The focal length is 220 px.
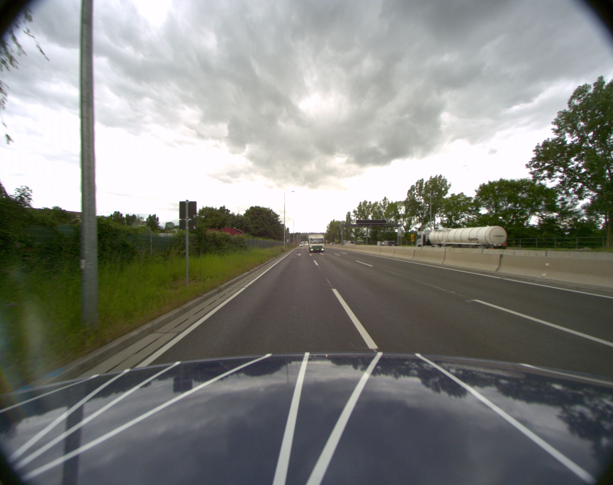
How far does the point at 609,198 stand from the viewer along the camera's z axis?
21880 millimetres

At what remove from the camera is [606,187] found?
2150cm

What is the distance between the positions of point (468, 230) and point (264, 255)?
942 inches

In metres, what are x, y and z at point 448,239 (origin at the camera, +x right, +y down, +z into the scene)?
(18.87, -0.75, 28.77)

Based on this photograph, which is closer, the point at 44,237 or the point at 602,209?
the point at 44,237

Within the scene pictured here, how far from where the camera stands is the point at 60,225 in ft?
25.8

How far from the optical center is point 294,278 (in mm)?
10119

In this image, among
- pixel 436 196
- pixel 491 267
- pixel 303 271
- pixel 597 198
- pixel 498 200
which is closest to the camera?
pixel 491 267

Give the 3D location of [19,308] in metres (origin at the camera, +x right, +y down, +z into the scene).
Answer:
(-5.07, 1.12, 3.79)

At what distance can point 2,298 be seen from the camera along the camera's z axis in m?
3.78

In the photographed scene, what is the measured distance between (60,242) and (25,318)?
14.0ft

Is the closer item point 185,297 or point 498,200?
point 185,297

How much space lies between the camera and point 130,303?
523cm

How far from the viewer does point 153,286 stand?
22.9 ft

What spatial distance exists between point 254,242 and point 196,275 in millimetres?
22307

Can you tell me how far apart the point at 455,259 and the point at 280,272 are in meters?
9.64

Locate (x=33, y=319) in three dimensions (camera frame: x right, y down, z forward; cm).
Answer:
(-488, 133, 383)

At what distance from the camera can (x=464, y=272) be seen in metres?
10.0

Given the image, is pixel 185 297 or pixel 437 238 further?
pixel 437 238

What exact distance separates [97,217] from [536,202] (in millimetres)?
45964

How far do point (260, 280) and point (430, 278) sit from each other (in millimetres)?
7287

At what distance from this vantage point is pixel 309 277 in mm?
10016

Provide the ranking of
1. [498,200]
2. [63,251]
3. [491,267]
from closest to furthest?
[63,251]
[491,267]
[498,200]
